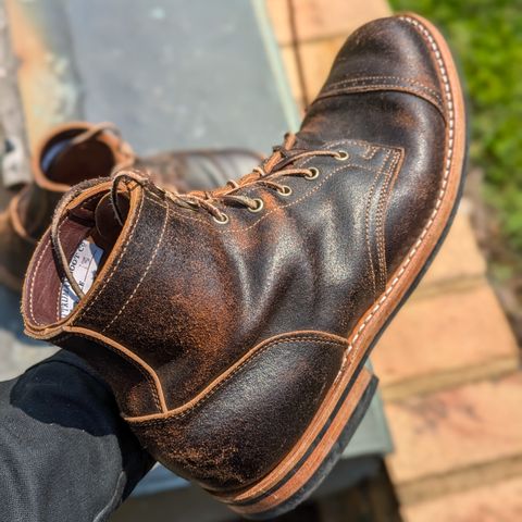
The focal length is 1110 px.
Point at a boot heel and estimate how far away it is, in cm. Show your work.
Position in the image: (308, 455)
Endpoints: (249, 518), (377, 381)
Size in pixels = √((377 − 249)² + (518 − 381)²) = 187 px
Actual size ≈ 9.9 cm
Distance from the camera = focal length × actual size ÷ size in pixels = 1110 × 9.9 ÷ 187 = 58.8 cm
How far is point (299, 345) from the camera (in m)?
0.56
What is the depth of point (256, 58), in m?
0.81
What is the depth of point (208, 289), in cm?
52.0
